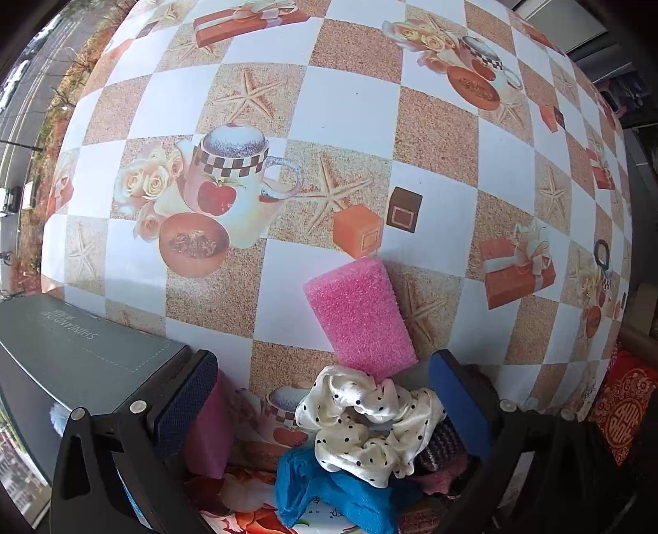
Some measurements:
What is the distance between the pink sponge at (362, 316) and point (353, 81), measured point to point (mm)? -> 153
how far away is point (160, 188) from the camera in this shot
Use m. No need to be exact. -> 0.14
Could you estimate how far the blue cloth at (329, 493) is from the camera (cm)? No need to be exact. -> 14
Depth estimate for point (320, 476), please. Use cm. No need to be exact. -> 14
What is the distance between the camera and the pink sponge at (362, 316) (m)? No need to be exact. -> 0.13
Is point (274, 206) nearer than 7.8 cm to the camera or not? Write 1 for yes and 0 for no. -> 0
